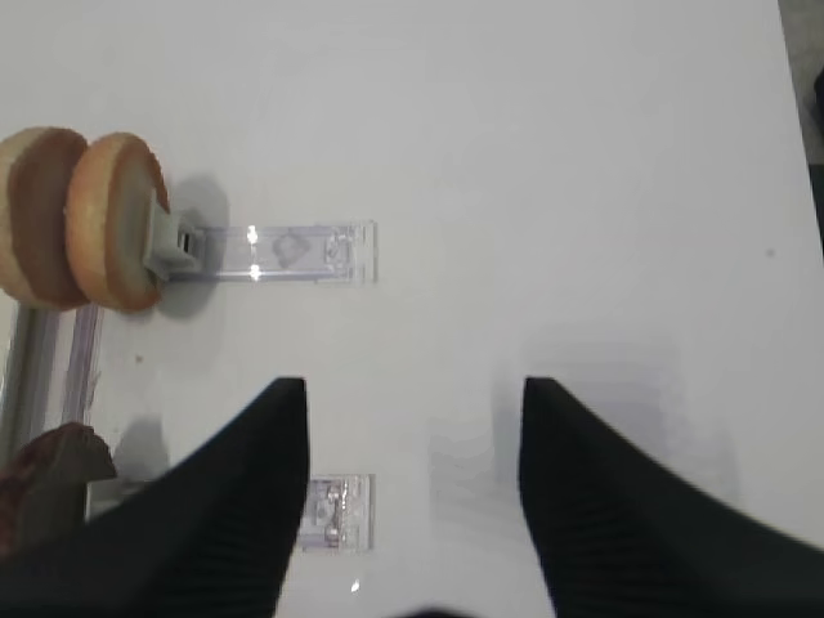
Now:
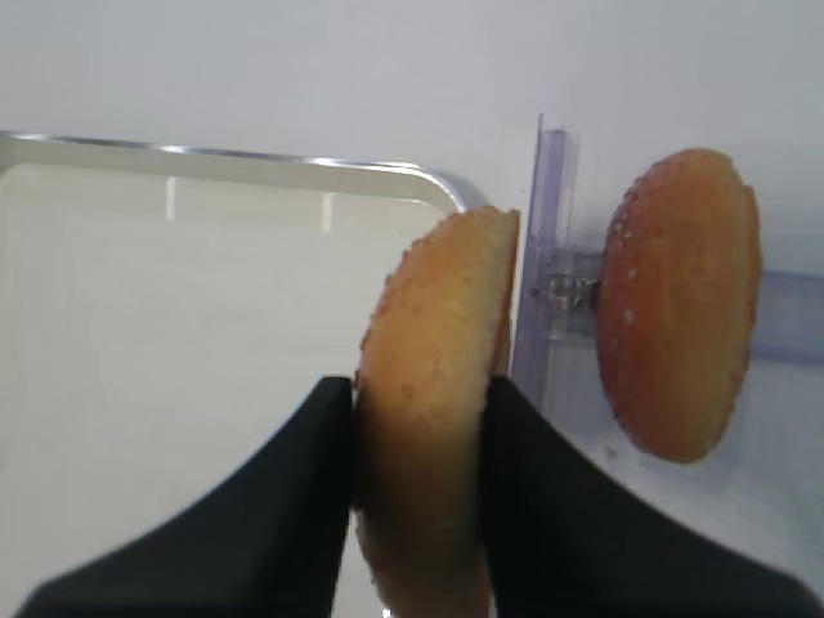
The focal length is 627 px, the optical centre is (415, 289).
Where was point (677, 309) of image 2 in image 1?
[75, 197]
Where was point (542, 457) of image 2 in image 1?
on the gripper
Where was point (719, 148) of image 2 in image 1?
[202, 165]
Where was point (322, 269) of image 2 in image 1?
out of view
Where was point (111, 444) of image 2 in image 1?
out of view
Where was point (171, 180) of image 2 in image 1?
out of view
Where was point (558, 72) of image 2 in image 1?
[108, 128]
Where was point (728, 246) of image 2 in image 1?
[99, 164]
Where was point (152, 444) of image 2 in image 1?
out of view
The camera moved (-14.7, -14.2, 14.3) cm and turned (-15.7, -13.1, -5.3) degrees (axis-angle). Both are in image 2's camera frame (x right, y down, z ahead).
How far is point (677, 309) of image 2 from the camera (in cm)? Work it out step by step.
Same point in image 1: (75, 197)
Lens distortion: small
Corrected for the turn = (75, 197) rotated by (15.7, 13.1, 5.3) degrees = (241, 1)
Shift in x = 241 - 677 = -436 px
Pixels from centre = 241 - 415 = -174 px
Depth = (focal length * move right - pixels from centre * move ahead) / shift = (627 * (-14.7) - (-174) * 14.3) / (-436) = (-9216.9 - (-2488.2)) / (-436) = -6728.7 / (-436) = 15.4 cm
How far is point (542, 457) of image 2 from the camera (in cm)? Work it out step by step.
Same point in image 1: it moves with the camera, so can't triangulate
Estimated depth ≈ 8.7 cm
